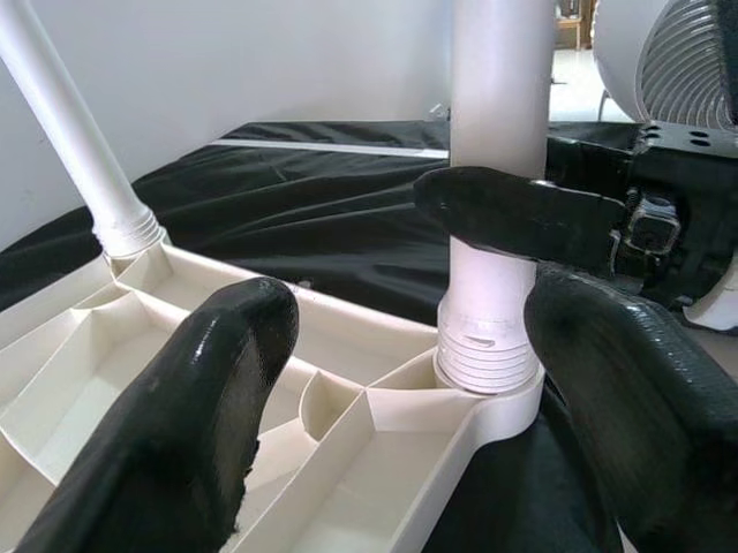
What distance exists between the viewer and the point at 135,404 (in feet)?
0.198

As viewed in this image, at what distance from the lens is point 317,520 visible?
0.198 m

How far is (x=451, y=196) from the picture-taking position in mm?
170

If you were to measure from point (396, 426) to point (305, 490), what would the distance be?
2.05 inches

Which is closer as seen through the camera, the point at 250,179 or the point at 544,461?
the point at 544,461

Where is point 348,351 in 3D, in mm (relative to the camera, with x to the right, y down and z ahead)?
(-14, 44, 277)

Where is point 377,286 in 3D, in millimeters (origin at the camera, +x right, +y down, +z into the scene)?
(4, 7, 338)

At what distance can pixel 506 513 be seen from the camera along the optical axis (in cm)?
19.9

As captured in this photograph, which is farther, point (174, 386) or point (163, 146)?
point (163, 146)

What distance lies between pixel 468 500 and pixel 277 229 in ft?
0.974

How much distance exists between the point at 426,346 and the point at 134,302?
20.3cm

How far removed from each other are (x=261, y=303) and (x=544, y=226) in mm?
110

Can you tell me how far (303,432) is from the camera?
224mm

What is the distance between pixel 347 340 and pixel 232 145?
0.516 metres

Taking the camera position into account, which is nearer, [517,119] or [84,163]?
[517,119]

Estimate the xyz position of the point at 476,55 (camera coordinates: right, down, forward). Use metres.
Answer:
(0.037, -0.079, 0.167)

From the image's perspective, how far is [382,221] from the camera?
418mm

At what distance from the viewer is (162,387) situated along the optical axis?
0.062 metres

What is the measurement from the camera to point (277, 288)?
95 millimetres

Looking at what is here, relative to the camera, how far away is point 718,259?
15.0 cm

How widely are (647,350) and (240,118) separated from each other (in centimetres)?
79.8

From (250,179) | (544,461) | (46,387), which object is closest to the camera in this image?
(544,461)

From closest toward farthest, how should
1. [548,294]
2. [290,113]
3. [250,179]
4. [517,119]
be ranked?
[548,294] < [517,119] < [250,179] < [290,113]
